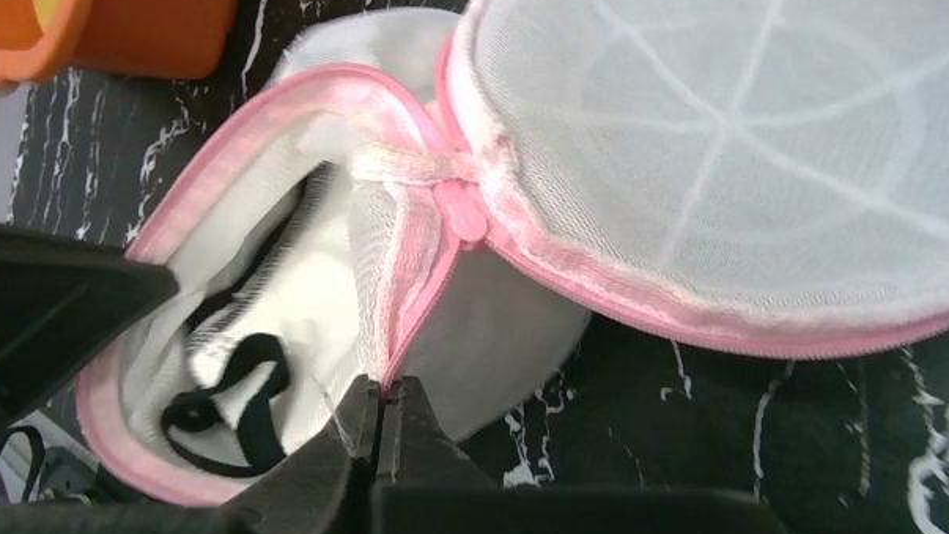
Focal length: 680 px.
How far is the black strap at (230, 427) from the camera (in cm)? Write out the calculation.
Real size ≈ 4.3 cm
Opposite edges: (190, 462), (290, 376)
Size in pixels = √((290 − 190)² + (462 − 376)²) = 132 px
Depth = focal length × real size / size in pixels = 680 × 4.3 / 132 = 22.2 cm
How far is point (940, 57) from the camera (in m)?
0.172
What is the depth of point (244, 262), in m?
0.251
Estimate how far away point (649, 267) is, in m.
0.149
